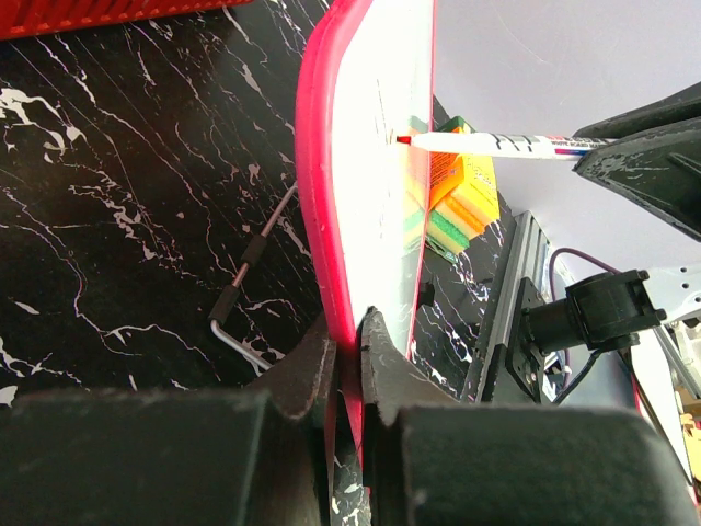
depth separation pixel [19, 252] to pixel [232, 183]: 4.4 inches.
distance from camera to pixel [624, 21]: 23.7 inches.
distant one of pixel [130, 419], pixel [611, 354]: Pixel [611, 354].
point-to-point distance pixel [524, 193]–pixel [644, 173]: 25.0 inches.
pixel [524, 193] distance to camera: 31.2 inches.
